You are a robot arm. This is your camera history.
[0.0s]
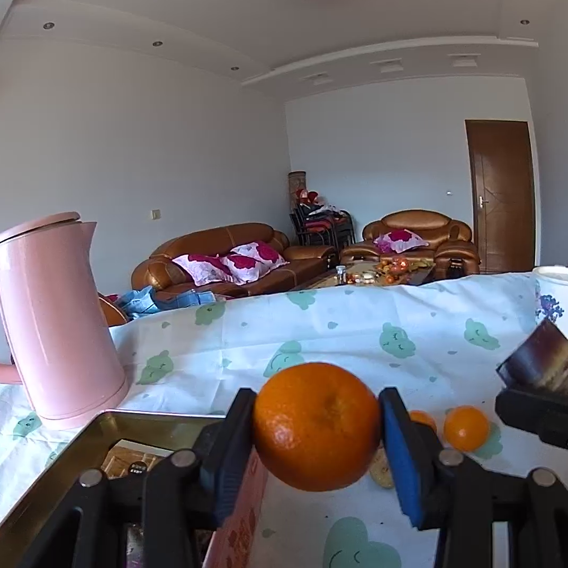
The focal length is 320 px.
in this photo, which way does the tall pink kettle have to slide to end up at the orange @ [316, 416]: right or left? Right.
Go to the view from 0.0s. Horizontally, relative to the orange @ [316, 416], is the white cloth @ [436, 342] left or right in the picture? Right.
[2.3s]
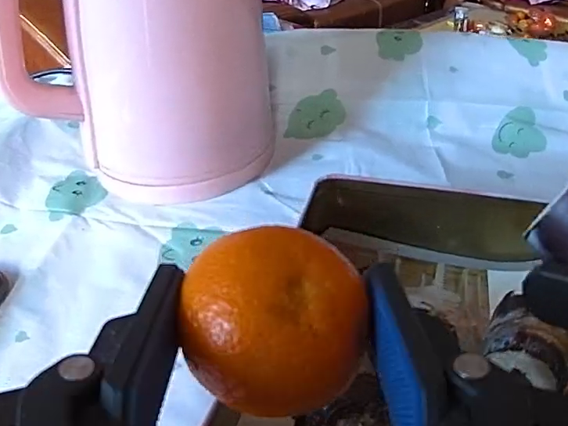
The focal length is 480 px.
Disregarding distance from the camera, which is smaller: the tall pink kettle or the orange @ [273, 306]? The orange.
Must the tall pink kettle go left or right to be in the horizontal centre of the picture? Right.
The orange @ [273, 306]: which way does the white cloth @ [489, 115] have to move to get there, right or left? Left.
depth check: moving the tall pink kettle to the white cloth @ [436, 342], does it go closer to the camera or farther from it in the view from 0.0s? Farther.
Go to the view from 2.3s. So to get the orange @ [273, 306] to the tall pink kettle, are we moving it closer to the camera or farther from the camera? Farther.
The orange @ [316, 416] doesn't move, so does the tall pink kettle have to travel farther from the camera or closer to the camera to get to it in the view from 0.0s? Closer.
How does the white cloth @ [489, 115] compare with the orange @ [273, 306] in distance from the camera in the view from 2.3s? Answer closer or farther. Farther.
